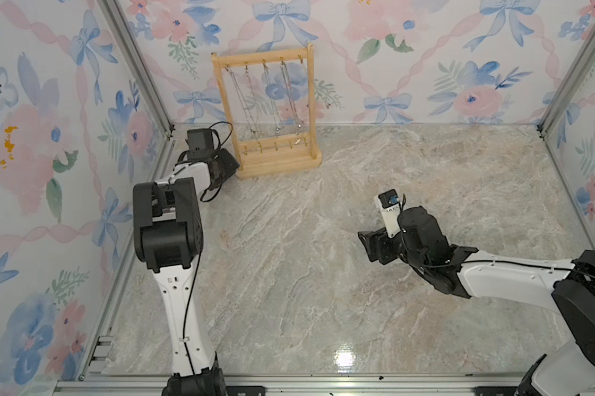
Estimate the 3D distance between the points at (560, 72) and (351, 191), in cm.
67.8
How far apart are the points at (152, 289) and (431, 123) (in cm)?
91.1
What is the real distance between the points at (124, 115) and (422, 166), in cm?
82.7
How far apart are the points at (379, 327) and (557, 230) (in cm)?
52.4
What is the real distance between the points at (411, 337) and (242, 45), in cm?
82.3
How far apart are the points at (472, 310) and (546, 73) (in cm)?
69.7
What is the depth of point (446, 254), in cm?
71.5
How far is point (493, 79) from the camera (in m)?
1.144
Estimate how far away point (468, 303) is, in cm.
89.1
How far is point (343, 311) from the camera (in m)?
0.877
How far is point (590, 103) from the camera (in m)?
1.069
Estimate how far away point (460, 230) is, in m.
1.008
